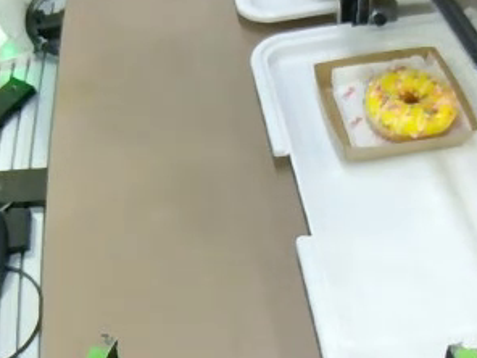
The yellow donut at x=410, y=104 has a width of 9.7 cm.
Relative to the camera, the yellow donut at x=410, y=104 sits at a depth of 58.5 cm.
